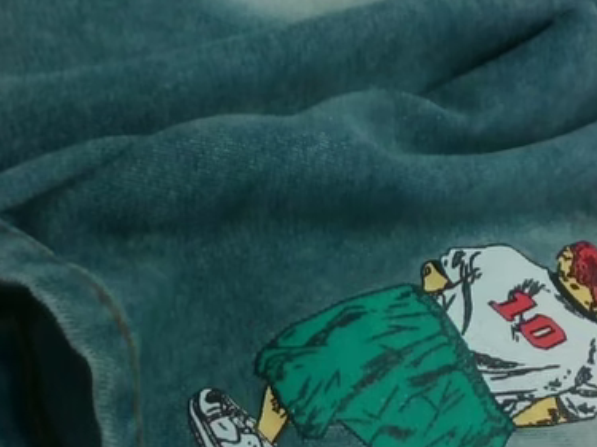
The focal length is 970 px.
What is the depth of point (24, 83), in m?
0.232
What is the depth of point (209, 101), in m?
0.253
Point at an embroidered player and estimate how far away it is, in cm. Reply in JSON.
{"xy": [468, 355], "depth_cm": 25.3}
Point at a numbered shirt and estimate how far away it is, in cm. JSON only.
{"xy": [535, 347], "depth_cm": 26.5}
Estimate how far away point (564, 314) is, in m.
0.276
